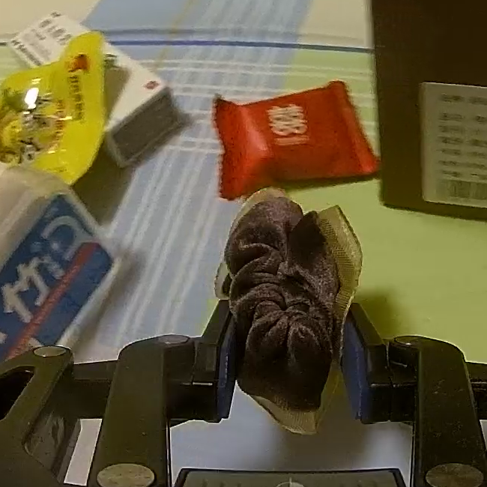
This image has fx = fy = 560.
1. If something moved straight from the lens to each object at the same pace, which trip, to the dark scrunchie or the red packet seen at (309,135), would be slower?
the red packet
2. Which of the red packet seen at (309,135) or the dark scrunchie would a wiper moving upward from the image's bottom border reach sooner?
the dark scrunchie
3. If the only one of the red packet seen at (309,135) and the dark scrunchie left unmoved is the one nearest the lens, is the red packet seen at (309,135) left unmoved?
no
